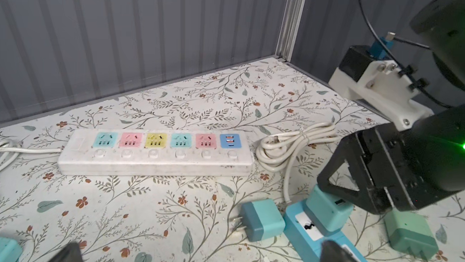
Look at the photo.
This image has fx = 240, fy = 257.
Q1. Which way should the wrist camera pan, right or left, to bring the teal cube plug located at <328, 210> to the middle of the image?
A1. right

Q2. If the blue square socket block located at <263, 221> switched sides relative to the gripper, would it end up on the camera's left?
A2. yes

Q3. Would a robot that believes the blue power strip located at <306, 240> is further right than the white power strip located at <100, 152> in this view be mistaken?
A3. no

Q4. From the camera's view, which side of the blue square socket block located at <263, 221>, left or right, is nearer to the gripper?
A4. left

Q5. If a vertical line is drawn on the image halfway between the blue power strip located at <306, 240> and the white power strip located at <100, 152>, is the blue power strip located at <306, 240> to its right or left?
A5. right

